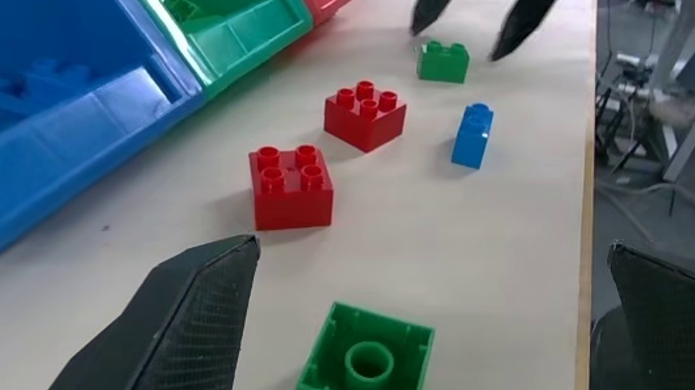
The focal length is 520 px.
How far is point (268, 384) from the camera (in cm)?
15.6
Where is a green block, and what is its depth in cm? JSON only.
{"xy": [359, 388], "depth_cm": 14.3}
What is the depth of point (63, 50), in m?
0.235
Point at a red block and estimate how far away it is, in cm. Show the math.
Pixel: (292, 181)
Endpoints: (254, 190), (331, 183)
Apparent size = √((331 - 254)² + (190 - 183)²) = 77 px
Real size ≈ 3.1 cm
Distance = focal length × real size / apparent size = 520 × 3.1 / 77 = 20.9 cm
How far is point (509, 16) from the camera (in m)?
0.370
